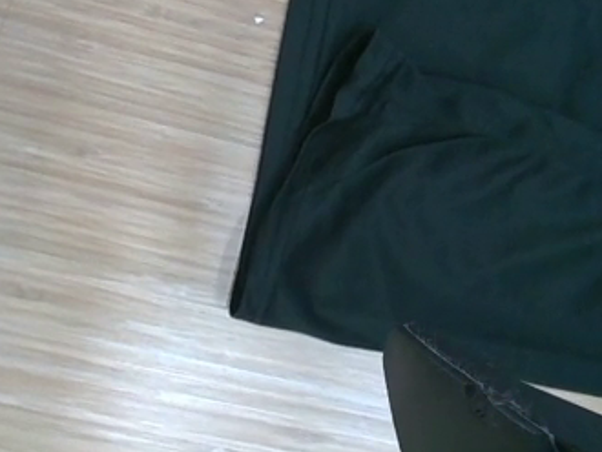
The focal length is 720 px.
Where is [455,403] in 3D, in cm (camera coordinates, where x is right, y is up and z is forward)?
(2.4, -2.8, 11.5)

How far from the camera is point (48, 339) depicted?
1.034ft

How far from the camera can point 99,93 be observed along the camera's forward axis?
313 mm

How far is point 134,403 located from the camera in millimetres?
327

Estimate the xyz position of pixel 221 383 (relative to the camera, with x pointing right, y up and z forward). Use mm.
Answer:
(-38, -75, 336)

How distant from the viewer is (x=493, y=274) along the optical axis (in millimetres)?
360

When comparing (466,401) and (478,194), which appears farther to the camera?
(478,194)

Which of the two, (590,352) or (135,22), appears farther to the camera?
(590,352)

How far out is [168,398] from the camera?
13.01 inches

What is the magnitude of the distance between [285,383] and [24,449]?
0.416 feet

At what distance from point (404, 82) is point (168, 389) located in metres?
0.179

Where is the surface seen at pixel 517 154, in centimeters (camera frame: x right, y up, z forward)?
(10.1, 3.4, 35.8)

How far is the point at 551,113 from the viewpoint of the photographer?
0.360m

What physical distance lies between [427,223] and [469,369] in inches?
9.30

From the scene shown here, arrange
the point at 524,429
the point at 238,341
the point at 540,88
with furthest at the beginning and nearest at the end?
the point at 540,88 > the point at 238,341 > the point at 524,429

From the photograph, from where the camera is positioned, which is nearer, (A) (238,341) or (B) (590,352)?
(A) (238,341)

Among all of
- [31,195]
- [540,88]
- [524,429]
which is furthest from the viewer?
[540,88]

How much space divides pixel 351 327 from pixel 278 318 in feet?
0.118

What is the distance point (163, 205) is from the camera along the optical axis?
0.323 meters

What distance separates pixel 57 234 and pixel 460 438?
24.3 centimetres

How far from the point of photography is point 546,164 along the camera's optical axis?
362 millimetres

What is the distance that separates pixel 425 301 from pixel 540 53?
0.129m

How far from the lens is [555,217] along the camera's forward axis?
365 millimetres
